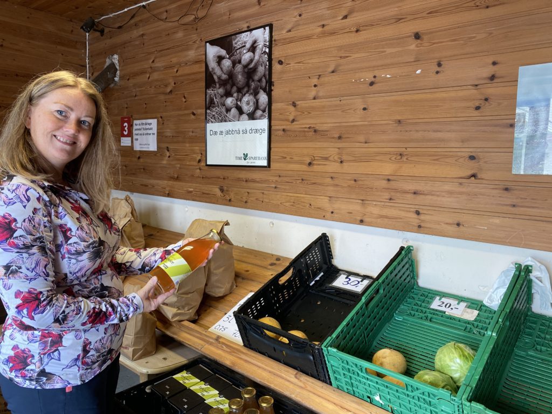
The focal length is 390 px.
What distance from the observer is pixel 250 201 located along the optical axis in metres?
2.40

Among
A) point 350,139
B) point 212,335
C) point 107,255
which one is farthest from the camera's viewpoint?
point 350,139

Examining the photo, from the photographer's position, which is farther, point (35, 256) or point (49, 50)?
point (49, 50)

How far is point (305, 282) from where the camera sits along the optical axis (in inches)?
72.2

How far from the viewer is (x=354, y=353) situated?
1.31 m

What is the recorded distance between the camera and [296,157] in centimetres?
214

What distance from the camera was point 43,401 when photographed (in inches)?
42.6

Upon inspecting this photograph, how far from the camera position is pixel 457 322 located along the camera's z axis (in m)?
1.49

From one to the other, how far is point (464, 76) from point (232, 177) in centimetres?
143

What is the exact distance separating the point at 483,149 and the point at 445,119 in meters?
0.19

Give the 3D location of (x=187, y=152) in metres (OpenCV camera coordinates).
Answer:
(-0.62, -0.39, 2.76)

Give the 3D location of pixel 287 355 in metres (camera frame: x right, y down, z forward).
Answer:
(0.04, 0.51, 1.33)

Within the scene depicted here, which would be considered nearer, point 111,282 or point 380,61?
point 111,282

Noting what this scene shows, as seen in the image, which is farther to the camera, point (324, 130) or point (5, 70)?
point (5, 70)

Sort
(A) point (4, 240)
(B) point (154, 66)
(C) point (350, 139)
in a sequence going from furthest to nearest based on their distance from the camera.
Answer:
1. (B) point (154, 66)
2. (C) point (350, 139)
3. (A) point (4, 240)

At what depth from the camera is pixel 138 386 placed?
1.61m

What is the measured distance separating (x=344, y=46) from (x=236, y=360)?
4.92ft

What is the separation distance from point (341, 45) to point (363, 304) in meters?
1.26

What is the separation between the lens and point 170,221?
2.97 m

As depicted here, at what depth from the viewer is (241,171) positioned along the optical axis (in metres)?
2.43

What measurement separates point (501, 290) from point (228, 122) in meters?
1.73

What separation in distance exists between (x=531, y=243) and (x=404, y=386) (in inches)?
32.6

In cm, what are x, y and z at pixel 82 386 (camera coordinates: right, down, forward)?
(-56, 52, 112)
